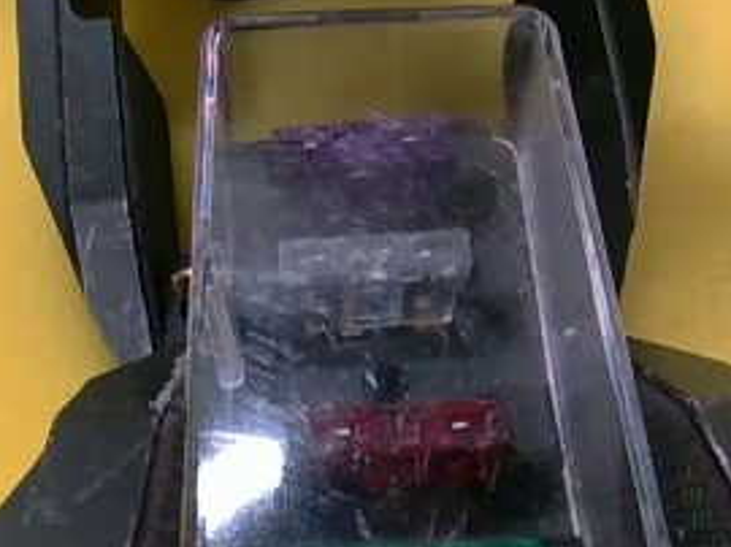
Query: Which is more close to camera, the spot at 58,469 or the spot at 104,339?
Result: the spot at 58,469
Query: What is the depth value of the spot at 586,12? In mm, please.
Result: 133 millimetres
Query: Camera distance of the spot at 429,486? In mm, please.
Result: 83 millimetres
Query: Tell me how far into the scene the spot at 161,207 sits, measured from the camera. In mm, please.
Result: 135 millimetres
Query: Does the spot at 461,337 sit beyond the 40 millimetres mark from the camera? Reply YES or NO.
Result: YES
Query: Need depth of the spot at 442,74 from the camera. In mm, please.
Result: 116 millimetres
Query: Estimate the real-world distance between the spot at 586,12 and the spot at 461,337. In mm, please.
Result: 58 millimetres
